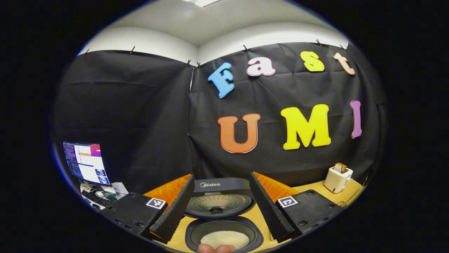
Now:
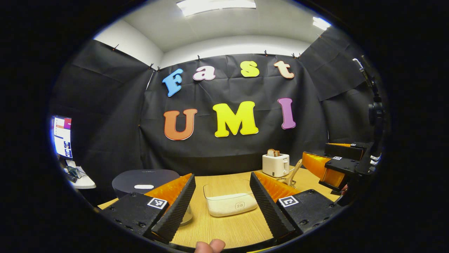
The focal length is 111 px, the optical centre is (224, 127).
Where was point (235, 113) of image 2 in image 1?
[307, 119]
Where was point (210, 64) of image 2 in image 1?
[264, 54]
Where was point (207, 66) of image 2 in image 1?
[261, 58]
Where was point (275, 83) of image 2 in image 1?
[342, 80]
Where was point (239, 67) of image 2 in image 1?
[300, 58]
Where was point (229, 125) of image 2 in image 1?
[301, 135]
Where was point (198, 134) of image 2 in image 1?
[262, 145]
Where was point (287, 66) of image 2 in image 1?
[345, 60]
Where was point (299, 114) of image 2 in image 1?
[364, 121]
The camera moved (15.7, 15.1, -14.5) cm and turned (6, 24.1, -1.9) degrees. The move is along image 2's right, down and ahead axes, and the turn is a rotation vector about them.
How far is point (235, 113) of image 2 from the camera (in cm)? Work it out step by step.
Match in image 1: (307, 119)
Lens distortion: too large to triangulate
Depth: about 83.7 cm
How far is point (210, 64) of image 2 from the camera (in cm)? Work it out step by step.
Match in image 1: (264, 54)
Lens distortion: too large to triangulate
Depth: about 95.4 cm
